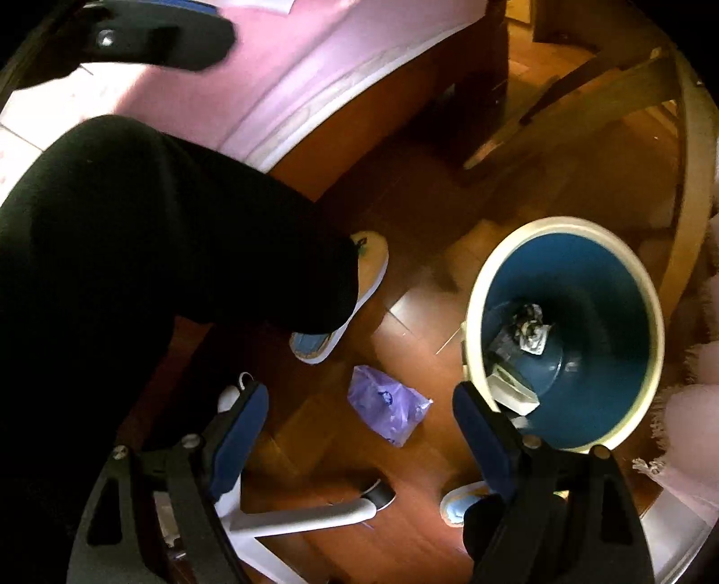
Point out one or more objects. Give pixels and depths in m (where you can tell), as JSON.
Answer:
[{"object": "purple bag", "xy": [389, 404], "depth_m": 0.445}, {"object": "bin", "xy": [647, 315]}]

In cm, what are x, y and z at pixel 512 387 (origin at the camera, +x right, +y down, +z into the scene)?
(19.8, 10.0, 31.4)

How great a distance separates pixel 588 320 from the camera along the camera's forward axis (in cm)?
28.2

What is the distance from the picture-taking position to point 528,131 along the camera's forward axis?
46.2cm

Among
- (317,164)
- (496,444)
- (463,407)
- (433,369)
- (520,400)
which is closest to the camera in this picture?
(496,444)

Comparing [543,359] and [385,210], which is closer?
[543,359]

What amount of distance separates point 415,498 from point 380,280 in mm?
397

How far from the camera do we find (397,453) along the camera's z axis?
0.426m

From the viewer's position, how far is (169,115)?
154mm

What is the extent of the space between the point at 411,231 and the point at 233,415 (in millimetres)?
472

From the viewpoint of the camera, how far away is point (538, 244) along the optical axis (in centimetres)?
24.6

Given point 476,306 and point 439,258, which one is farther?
point 439,258

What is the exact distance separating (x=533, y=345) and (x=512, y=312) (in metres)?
0.071

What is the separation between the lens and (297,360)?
0.509m

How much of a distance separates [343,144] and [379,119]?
7.9cm

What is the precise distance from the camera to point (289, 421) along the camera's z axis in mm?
493

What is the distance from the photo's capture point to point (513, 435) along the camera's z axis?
7.3 centimetres

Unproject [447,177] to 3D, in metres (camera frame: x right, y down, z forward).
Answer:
(0.175, -0.271, 0.496)
